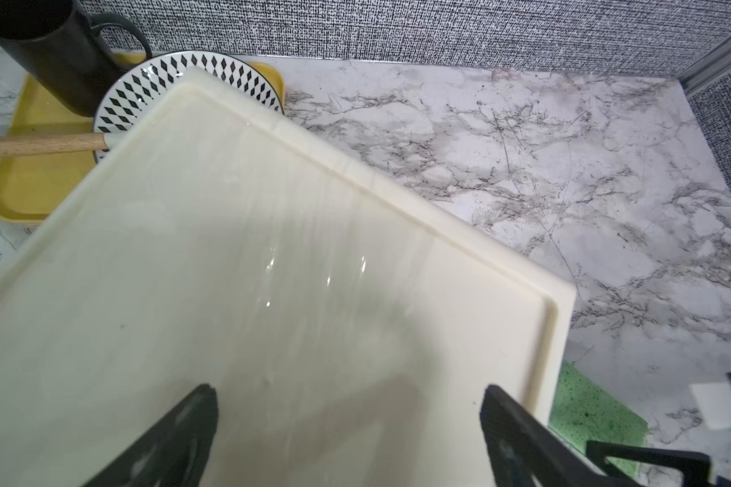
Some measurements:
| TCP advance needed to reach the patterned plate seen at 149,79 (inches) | 12.3 |
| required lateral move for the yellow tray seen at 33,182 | left |
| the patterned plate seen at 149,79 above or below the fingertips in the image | above |
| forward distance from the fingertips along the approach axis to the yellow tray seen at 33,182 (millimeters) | 240 |
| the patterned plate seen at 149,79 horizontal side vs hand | left |
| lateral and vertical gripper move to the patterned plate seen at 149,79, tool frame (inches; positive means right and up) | -8.9, 3.6 |
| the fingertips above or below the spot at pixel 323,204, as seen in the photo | below |
